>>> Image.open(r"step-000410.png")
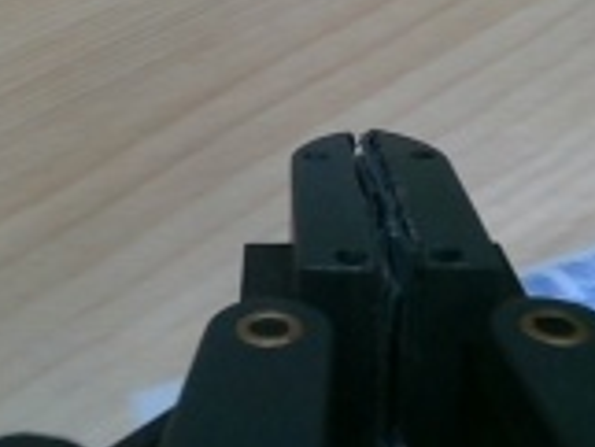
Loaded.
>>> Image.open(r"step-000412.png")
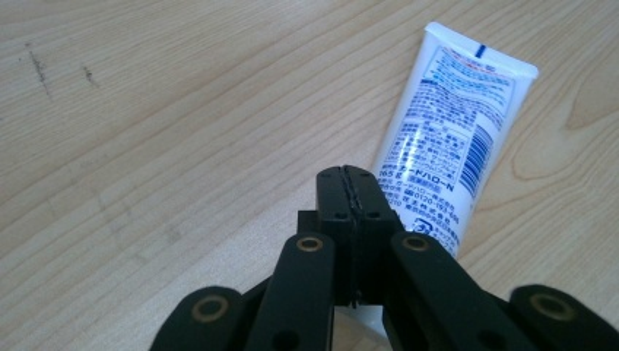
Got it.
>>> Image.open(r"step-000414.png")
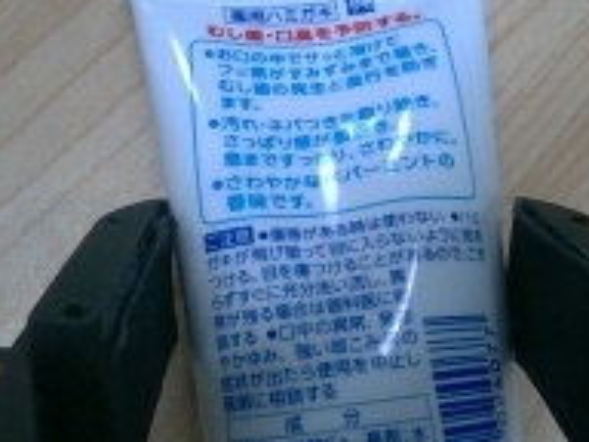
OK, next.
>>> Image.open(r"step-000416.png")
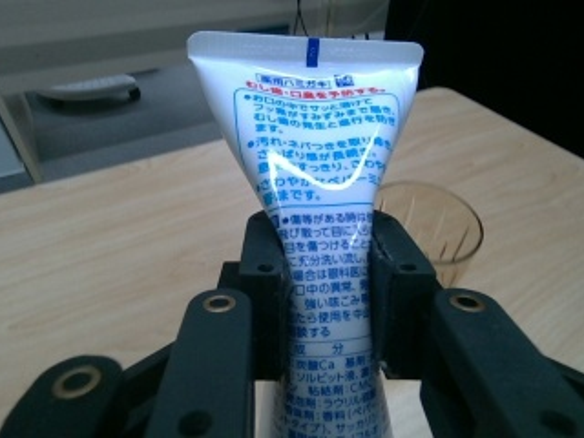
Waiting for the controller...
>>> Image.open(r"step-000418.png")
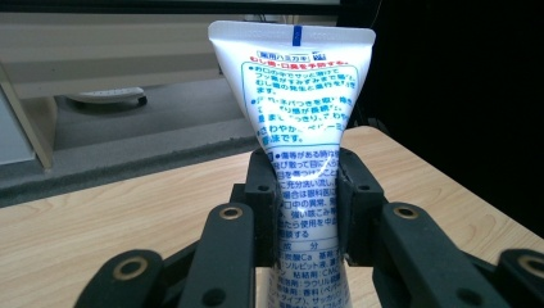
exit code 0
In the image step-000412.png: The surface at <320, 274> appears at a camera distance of 6.2 cm.
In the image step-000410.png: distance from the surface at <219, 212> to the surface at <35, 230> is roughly 4.2 cm
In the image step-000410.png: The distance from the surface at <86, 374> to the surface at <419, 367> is 10.3 cm.
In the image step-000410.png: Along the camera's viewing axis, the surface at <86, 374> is 16.6 cm out.
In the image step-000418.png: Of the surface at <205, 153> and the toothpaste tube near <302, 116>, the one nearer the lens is the toothpaste tube near <302, 116>.
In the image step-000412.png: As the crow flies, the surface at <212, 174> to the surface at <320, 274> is 9.8 cm.
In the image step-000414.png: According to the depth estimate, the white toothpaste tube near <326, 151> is 9.8 cm from the camera.
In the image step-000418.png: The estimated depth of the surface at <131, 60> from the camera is 115.0 cm.
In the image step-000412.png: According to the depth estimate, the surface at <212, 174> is 14.6 cm from the camera.
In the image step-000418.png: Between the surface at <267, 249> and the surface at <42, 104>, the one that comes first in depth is the surface at <267, 249>.
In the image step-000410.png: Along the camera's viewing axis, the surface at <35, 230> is 18.0 cm out.
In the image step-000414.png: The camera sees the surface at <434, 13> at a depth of 10.9 cm.
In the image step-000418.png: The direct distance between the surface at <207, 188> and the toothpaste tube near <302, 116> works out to 28.0 cm.
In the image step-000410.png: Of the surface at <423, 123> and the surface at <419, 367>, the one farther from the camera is the surface at <423, 123>.
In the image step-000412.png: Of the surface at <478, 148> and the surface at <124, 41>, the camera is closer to the surface at <478, 148>.
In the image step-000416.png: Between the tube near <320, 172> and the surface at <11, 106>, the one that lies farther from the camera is the surface at <11, 106>.
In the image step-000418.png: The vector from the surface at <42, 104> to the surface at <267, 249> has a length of 174.0 cm.
